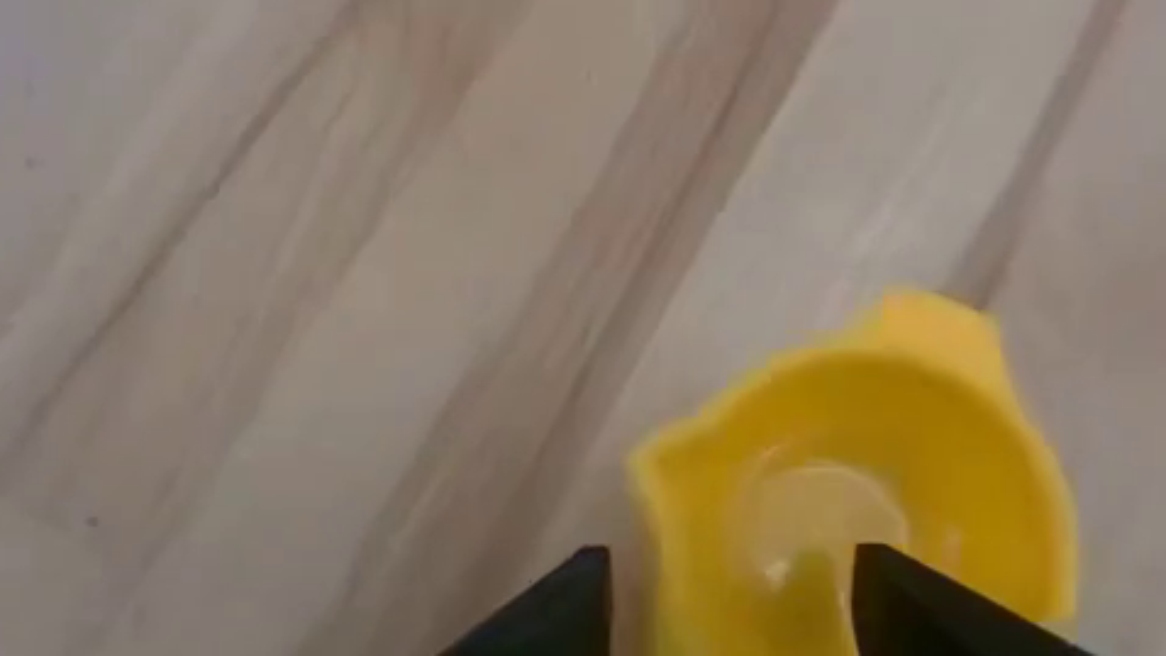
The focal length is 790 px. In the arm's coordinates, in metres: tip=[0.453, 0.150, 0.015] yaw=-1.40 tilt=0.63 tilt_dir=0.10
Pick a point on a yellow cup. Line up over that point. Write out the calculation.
Yellow cup: at (869, 445)
Going straight down, the gripper lands at: (725, 576)
Error right in the image ~ 0.021 m
Error up in the image ~ 0.020 m
Image right, in the arm's axes = (cos(yaw), sin(yaw)) = (cos(-1.40), sin(-1.40)) = (0.170, -0.985)
Image up, in the arm's axes = (-sin(yaw), cos(yaw)) = (0.985, 0.170)
Move = error right * image right + error up * image up = 0.021 * (0.170, -0.985) + 0.020 * (0.985, 0.170) = (0.023, -0.017) m
Target = tip + move = (0.453, 0.150) + (0.023, -0.017) = (0.476, 0.133) m
Length of the move = sqrt(0.023**2 + (-0.017)**2) = 0.029 m
Lined up already (within 0.02 m)? 0.029 >= 0.02, so no
